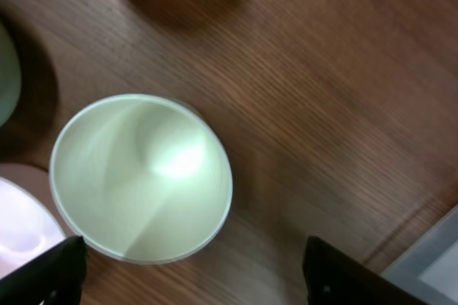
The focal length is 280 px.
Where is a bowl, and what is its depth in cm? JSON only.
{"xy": [141, 175], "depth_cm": 19.7}
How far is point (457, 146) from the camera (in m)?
0.188
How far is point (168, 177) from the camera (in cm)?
20.3
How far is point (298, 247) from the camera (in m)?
0.217
